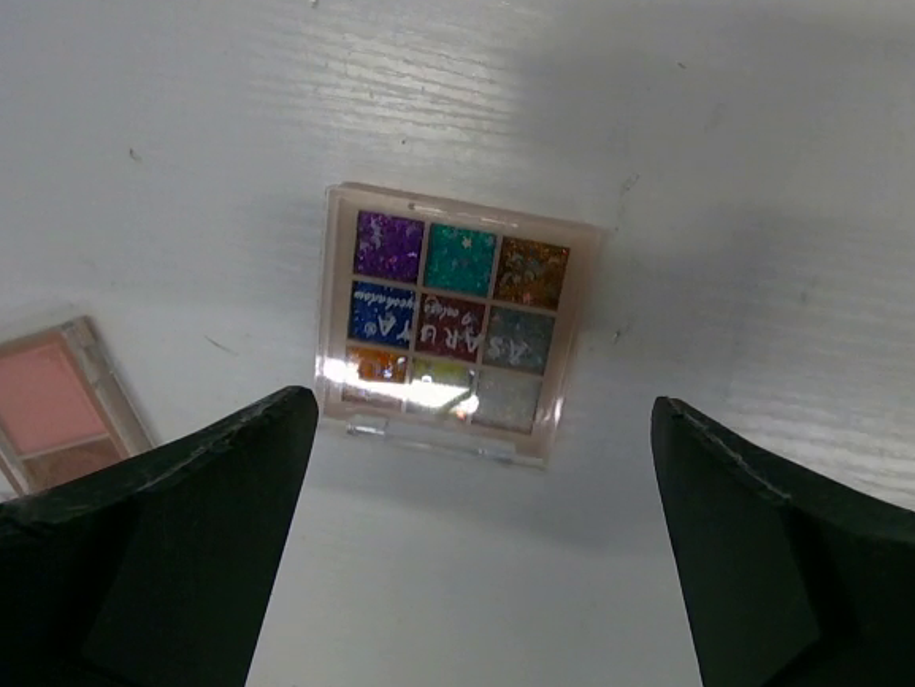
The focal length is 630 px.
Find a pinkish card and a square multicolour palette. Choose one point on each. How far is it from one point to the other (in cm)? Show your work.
Pinkish card: at (53, 403), depth ~ 18.8 cm
Square multicolour palette: at (459, 324), depth ~ 17.4 cm
Gap across the image ~ 12.8 cm
Depth gap = 18.8 - 17.4 = 1.4 cm
Straight-line distance = sqrt(gap across the image**2 + depth gap**2) = sqrt(12.8**2 + 1.4**2) = 12.9 cm
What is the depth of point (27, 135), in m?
0.167
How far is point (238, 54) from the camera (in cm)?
15.6
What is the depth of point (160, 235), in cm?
17.4
